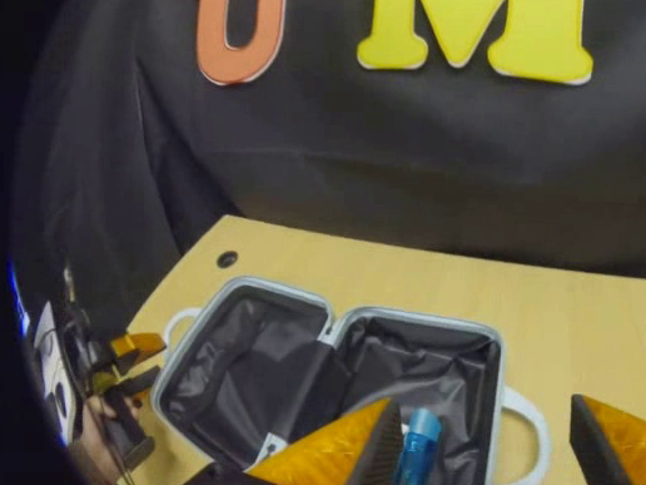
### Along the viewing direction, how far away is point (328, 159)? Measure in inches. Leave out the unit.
27.6

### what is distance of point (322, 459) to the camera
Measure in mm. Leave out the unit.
116

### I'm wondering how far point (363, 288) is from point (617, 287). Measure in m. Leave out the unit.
0.438

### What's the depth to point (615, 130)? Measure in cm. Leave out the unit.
47.1

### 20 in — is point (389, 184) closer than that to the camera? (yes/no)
no

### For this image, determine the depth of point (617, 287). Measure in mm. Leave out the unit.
563

